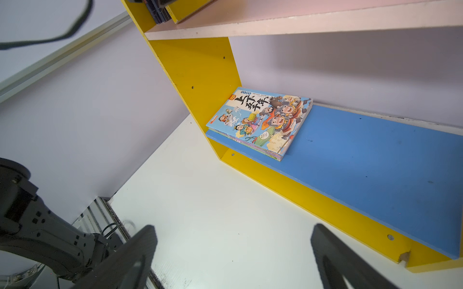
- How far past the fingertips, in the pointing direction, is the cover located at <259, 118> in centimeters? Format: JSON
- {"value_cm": 33.8}
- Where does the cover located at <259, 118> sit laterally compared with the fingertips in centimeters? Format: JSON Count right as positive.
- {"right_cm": 7.0}
